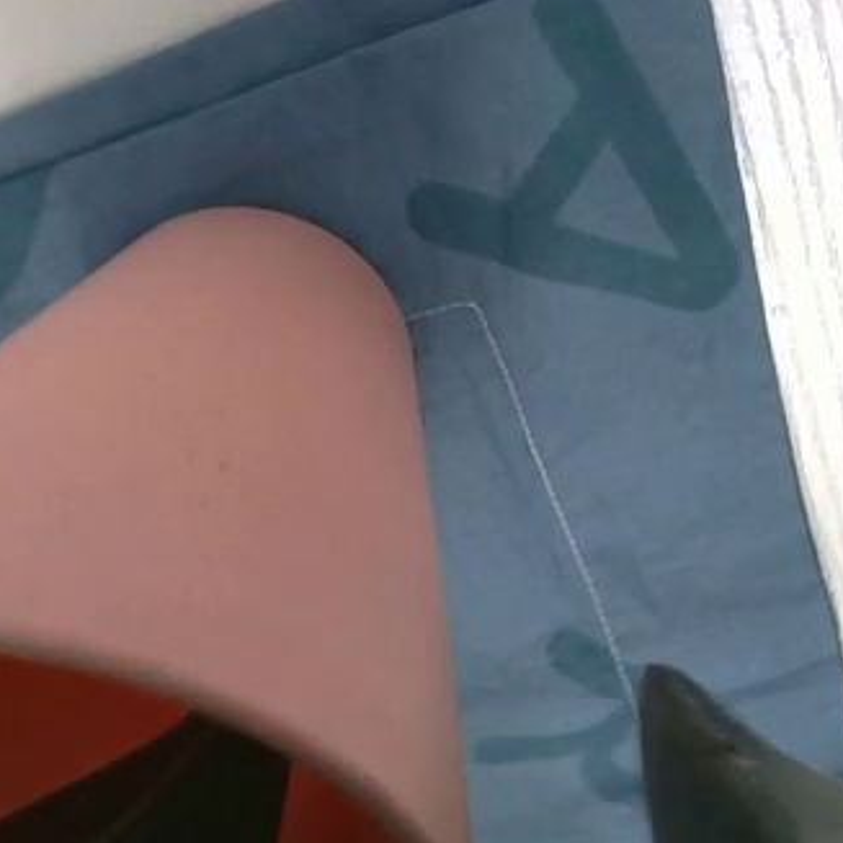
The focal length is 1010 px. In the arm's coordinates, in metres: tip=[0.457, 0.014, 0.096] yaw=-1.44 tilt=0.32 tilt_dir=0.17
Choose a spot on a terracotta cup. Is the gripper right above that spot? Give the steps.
Terracotta cup: at (153, 519)
Going straight down, the gripper lands at: (461, 679)
Gap right in the image ≈ -0.025 m
Gap up in the image ≈ 0.053 m
Image right, in the arm's axes = (cos(yaw), sin(yaw)) = (cos(-1.44), sin(-1.44)) = (0.130, -0.991)
Image up, in the arm's axes = (-sin(yaw), cos(yaw)) = (0.991, 0.130)
Move = gap right × image right + gap up × image up = -0.025 × (0.130, -0.991) + 0.053 × (0.991, 0.130) = (0.049, 0.032) m
New position = tip + move = (0.457, 0.014) + (0.049, 0.032) = (0.506, 0.046) m
Length of the move = √(0.049² + 0.032²) = 0.059 m
Lined up (within 0.02 m)? 0.059 ≥ 0.02, so no
